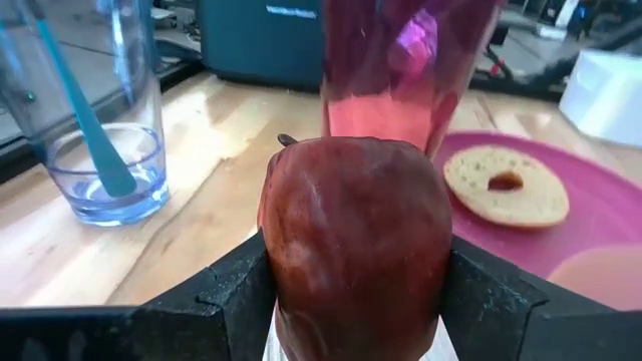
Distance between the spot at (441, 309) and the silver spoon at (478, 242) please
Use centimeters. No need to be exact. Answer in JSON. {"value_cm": null}
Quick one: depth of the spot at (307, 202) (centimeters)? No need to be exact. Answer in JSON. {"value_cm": 8}
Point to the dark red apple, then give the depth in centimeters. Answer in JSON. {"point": [356, 231], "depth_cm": 8}
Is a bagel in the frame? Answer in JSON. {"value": true}
